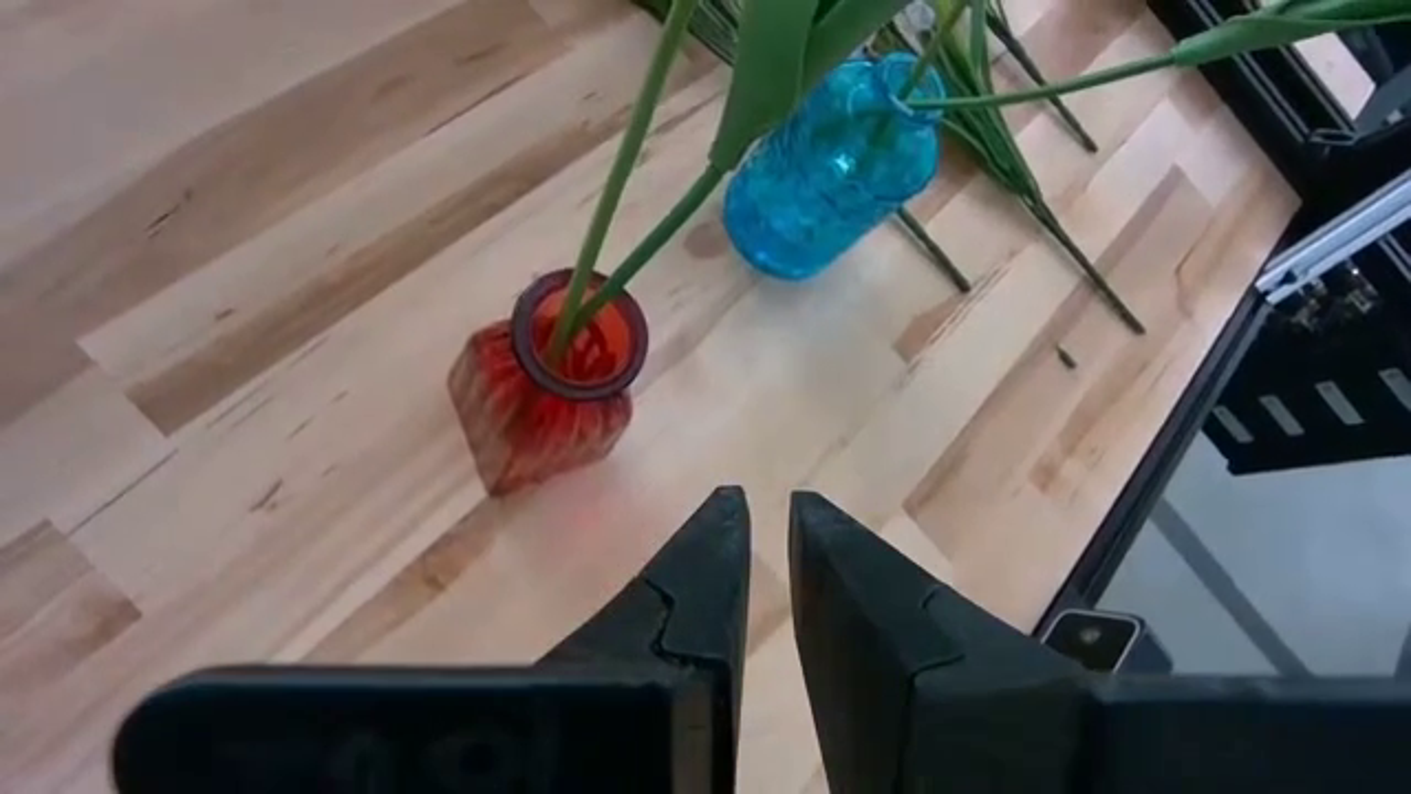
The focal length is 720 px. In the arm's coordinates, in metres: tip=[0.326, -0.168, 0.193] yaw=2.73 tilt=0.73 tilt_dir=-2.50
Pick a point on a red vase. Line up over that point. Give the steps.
Red vase: pixel (580, 398)
Spot straight below the gripper: (538, 574)
Gap right in the image ≈ -0.013 m, ignoring height (the point only appears right of the landing spot because of the viewpoint)
Gap up in the image ≈ 0.041 m
Image right, in the arm's axes = (cos(yaw), sin(yaw)) = (cos(2.73), sin(2.73)) = (-0.916, 0.400)
Image up, in the arm's axes = (-sin(yaw), cos(yaw)) = (-0.400, -0.916)
Move = gap right × image right + gap up × image up = -0.013 × (-0.916, 0.400) + 0.041 × (-0.400, -0.916) = (-0.004, -0.043) m
Target = tip + move = (0.326, -0.168) + (-0.004, -0.043) = (0.322, -0.211) m
Distance to move = √((-0.004)² + (-0.043)²) = 0.043 m
Lined up before moving (within 0.02 m)? 0.043 ≥ 0.02, so no
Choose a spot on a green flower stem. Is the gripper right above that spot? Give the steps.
Green flower stem: pixel (640, 256)
Spot straight below the gripper: (538, 574)
Gap right in the image ≈ -0.003 m
Gap up in the image ≈ 0.076 m
Image right, in the arm's axes = (cos(yaw), sin(yaw)) = (cos(2.73), sin(2.73)) = (-0.916, 0.400)
Image up, in the arm's axes = (-sin(yaw), cos(yaw)) = (-0.400, -0.916)
Move = gap right × image right + gap up × image up = -0.003 × (-0.916, 0.400) + 0.076 × (-0.400, -0.916) = (-0.028, -0.071) m
Target = tip + move = (0.326, -0.168) + (-0.028, -0.071) = (0.298, -0.239) m
Distance to move = √((-0.028)² + (-0.071)²) = 0.076 m
Lined up (within 0.02 m)? 0.076 ≥ 0.02, so no
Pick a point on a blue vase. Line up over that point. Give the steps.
Blue vase: pixel (830, 175)
Spot straight below the gripper: (538, 574)
Gap right in the image ≈ 0.087 m
Gap up in the image ≈ 0.149 m
Image right, in the arm's axes = (cos(yaw), sin(yaw)) = (cos(2.73), sin(2.73)) = (-0.916, 0.400)
Image up, in the arm's axes = (-sin(yaw), cos(yaw)) = (-0.400, -0.916)
Move = gap right × image right + gap up × image up = 0.087 × (-0.916, 0.400) + 0.149 × (-0.400, -0.916) = (-0.139, -0.102) m
Target = tip + move = (0.326, -0.168) + (-0.139, -0.102) = (0.187, -0.270) m
Distance to move = √((-0.139)² + (-0.102)²) = 0.172 m
Lined up before moving (within 0.02 m)? 0.172 ≥ 0.02, so no
